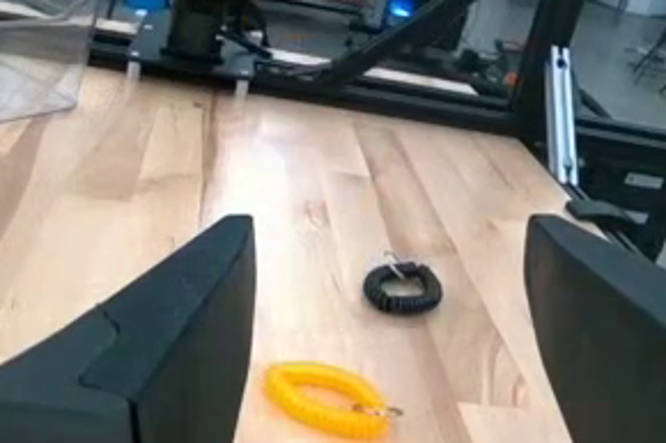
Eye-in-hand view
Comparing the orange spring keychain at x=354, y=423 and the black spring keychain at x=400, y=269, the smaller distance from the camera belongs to the orange spring keychain.
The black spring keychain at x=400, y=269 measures five centimetres across.
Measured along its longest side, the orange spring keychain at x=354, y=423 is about six centimetres.
